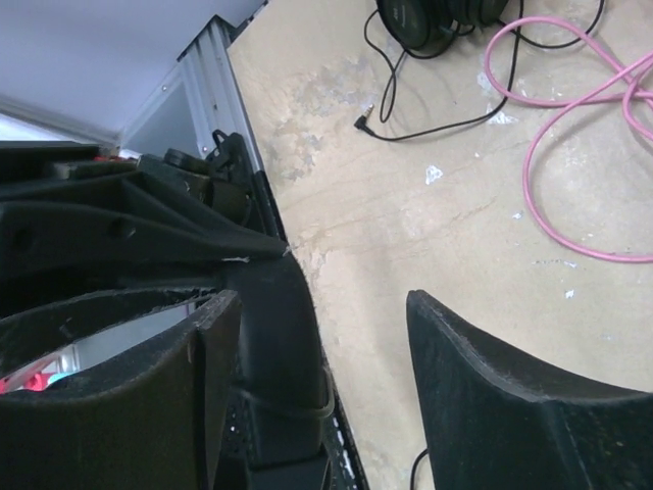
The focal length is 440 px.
The loose-cabled black headphones seen at (422, 22) closer than 200 mm to the fingertips? (yes/no) -> No
